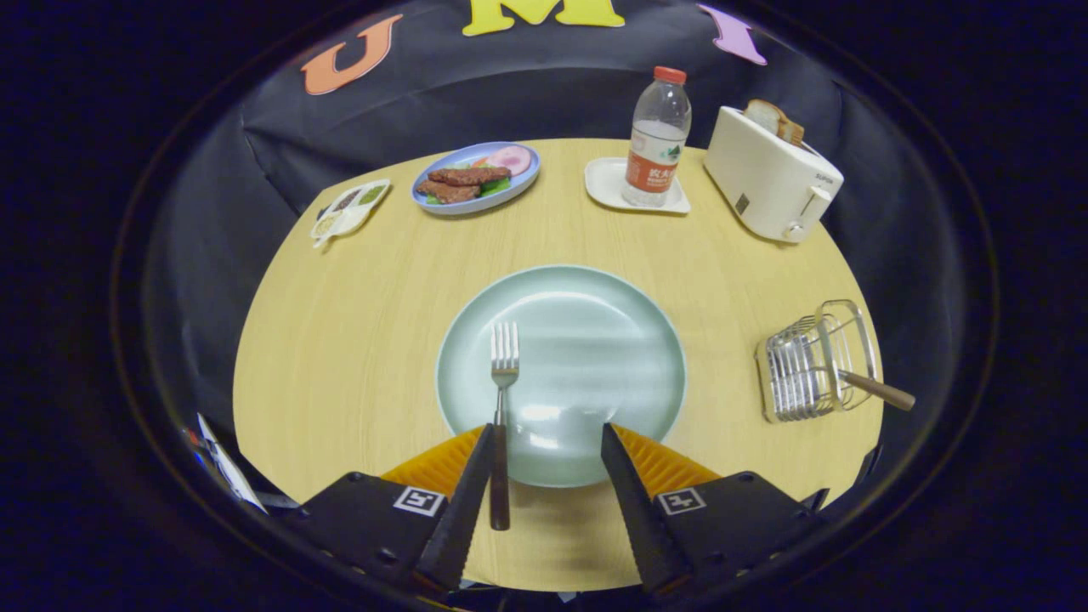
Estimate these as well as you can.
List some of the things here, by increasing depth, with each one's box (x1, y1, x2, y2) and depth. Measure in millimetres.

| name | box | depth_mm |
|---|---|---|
| plastic bottle | [621, 66, 691, 207] | 200 |
| light green plate | [436, 266, 686, 487] | 231 |
| blue oval plate | [411, 141, 541, 215] | 319 |
| white square plate | [585, 157, 691, 215] | 360 |
| pink ham slice | [486, 145, 531, 176] | 379 |

